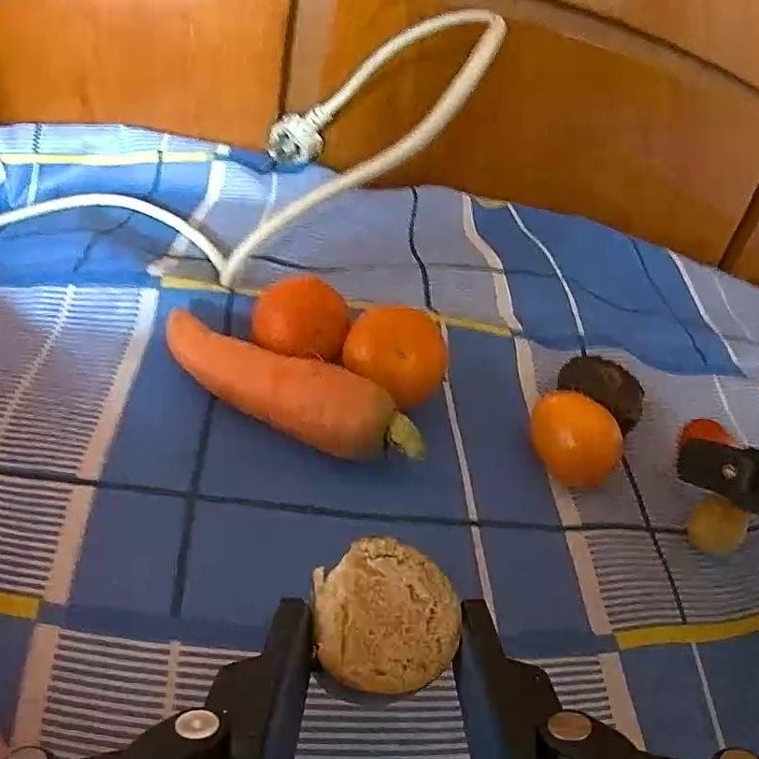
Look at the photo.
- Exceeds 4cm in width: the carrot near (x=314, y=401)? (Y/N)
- N
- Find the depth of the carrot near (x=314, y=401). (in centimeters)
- 18.8cm
